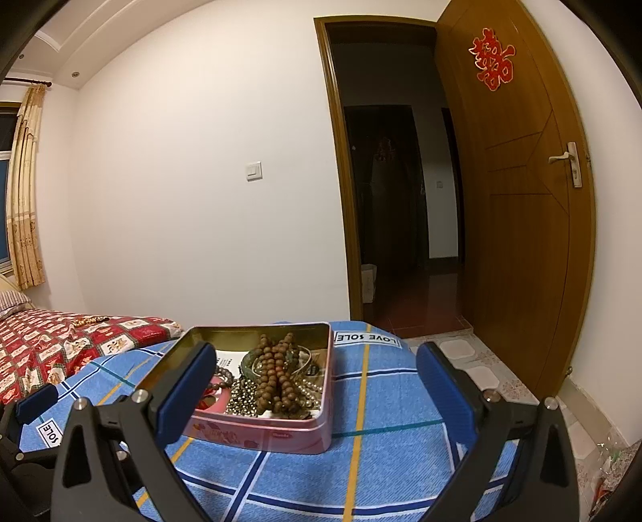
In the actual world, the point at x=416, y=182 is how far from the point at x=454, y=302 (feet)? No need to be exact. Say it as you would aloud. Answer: five feet
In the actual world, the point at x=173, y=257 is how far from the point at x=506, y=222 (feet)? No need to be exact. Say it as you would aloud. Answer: six feet
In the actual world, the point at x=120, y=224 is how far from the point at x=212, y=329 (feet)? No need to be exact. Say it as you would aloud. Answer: five feet
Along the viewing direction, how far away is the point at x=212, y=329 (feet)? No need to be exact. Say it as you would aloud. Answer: one foot
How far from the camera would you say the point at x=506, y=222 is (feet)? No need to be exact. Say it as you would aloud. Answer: three feet
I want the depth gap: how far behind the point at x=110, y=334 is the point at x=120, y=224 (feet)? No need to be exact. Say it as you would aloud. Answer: three feet
